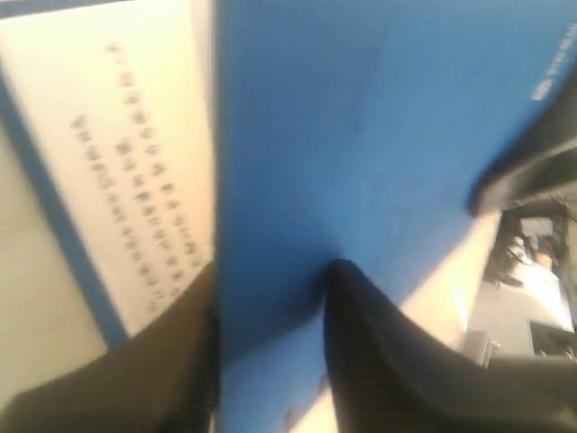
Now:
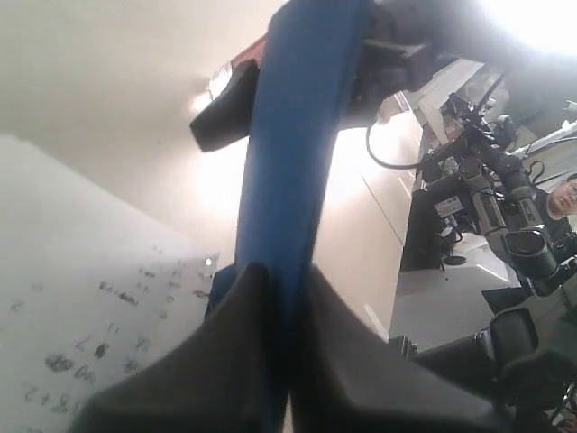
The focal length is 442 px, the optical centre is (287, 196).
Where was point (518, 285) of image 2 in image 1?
[571, 330]
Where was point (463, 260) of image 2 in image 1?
[520, 284]
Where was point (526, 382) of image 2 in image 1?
out of view
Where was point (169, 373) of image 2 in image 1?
on the gripper
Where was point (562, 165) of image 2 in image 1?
out of view
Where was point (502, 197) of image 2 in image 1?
out of view
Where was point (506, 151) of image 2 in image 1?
out of view
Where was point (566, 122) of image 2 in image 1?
out of view
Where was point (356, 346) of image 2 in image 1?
on the gripper
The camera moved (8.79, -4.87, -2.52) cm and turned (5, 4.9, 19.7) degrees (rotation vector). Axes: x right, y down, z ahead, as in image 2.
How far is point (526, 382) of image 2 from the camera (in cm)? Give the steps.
Same point in image 1: out of view, so can't triangulate
Depth ≈ 42.9 cm
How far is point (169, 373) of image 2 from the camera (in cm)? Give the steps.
Same point in image 1: it moves with the camera, so can't triangulate
Depth ≈ 6.2 cm
